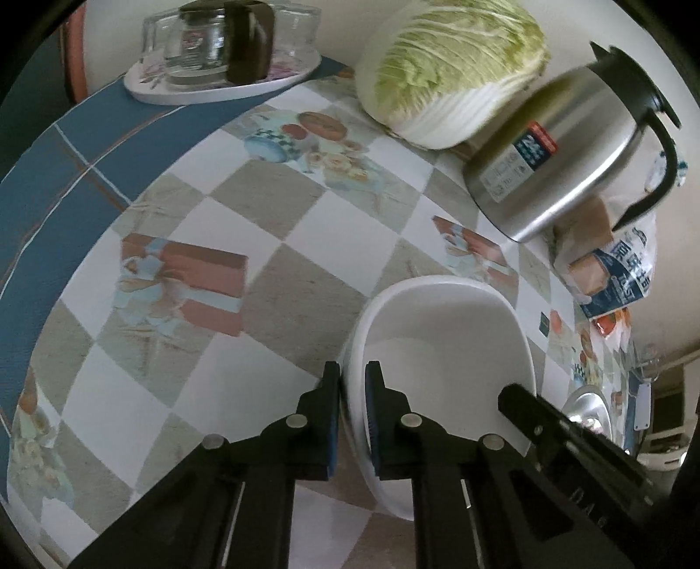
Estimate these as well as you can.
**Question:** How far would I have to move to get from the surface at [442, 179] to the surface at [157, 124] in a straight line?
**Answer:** About 29.7 centimetres.

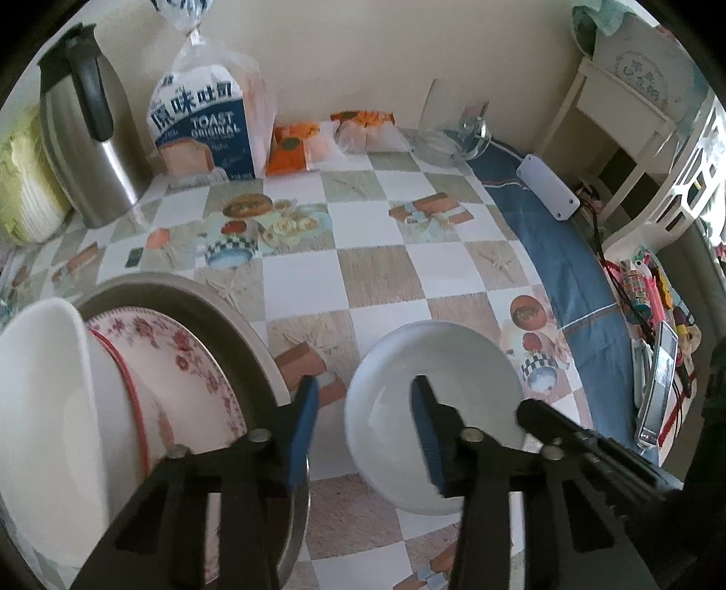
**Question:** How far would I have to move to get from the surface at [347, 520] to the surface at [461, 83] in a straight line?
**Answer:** About 58.1 centimetres.

